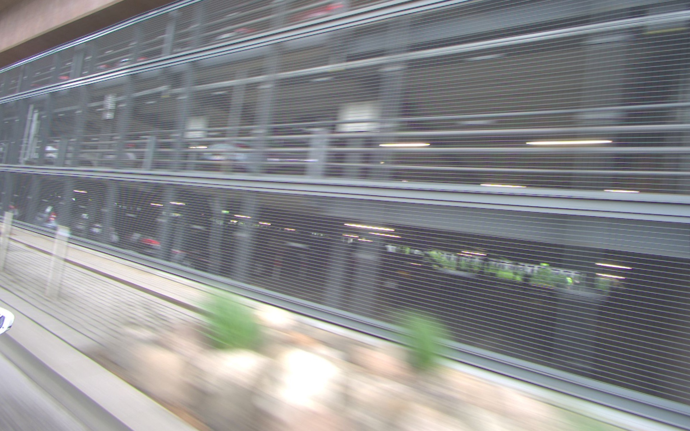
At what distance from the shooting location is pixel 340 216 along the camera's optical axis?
547cm

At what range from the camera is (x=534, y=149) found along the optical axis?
4.23m

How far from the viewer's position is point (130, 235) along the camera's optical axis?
8161 mm

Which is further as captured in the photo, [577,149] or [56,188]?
[56,188]

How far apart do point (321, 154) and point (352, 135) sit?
0.61m

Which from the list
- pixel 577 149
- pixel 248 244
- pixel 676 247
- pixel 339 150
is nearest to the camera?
pixel 676 247

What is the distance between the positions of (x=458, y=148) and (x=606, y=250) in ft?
6.47

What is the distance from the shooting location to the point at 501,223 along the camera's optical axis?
438cm

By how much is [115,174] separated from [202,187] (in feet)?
11.6

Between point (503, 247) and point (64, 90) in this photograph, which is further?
point (64, 90)

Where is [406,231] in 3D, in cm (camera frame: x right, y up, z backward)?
(79, -8, -465)

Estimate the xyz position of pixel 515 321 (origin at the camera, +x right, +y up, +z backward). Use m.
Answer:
(5.24, -2.89, -10.97)

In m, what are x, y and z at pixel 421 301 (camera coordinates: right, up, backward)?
(2.56, -2.54, -12.19)

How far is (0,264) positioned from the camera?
5612 millimetres

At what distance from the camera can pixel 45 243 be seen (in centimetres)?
986

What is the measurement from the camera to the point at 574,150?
391 cm

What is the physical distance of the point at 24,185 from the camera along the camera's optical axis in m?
12.0

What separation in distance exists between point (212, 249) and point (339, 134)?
10.5ft

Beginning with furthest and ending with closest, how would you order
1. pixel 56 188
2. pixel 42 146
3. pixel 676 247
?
pixel 42 146
pixel 56 188
pixel 676 247

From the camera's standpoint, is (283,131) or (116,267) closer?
(283,131)

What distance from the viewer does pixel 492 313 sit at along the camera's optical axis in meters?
12.1

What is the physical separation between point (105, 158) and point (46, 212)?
3467 millimetres

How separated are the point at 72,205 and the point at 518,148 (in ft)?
37.1
